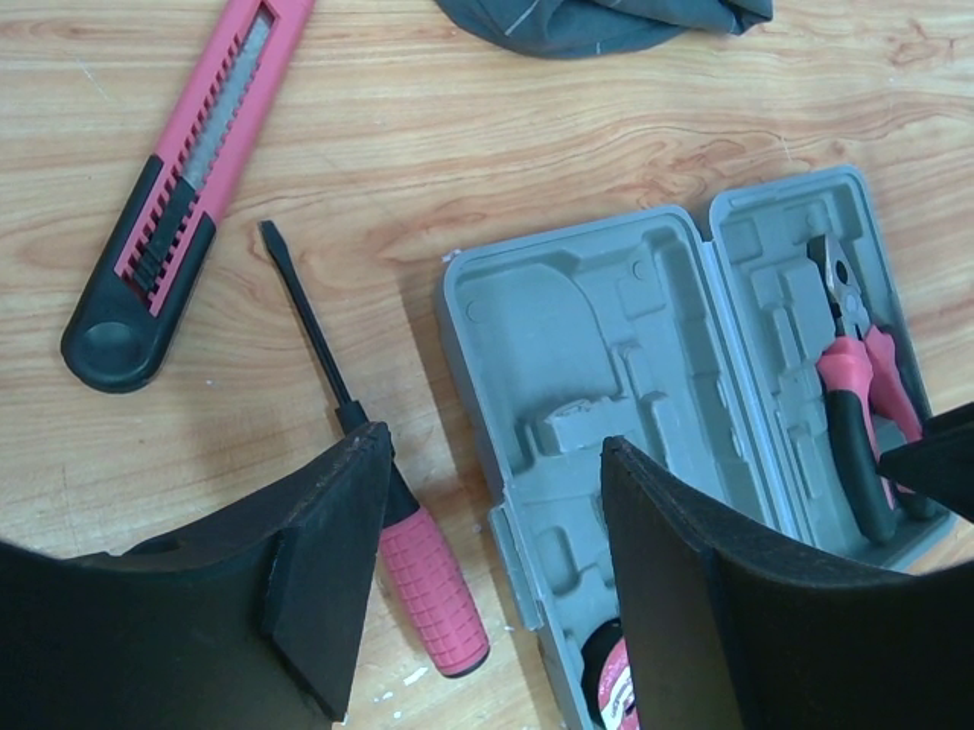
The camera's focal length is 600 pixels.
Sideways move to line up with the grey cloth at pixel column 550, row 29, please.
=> 1.8 centimeters to the right to line up with the grey cloth at pixel column 550, row 29.
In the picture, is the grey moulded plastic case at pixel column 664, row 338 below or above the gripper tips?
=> The grey moulded plastic case at pixel column 664, row 338 appears above the gripper tips in the picture.
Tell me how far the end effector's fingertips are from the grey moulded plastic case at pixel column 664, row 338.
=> It's 13.8 centimeters.
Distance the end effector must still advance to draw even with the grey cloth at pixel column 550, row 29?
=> Still 17.4 centimeters.
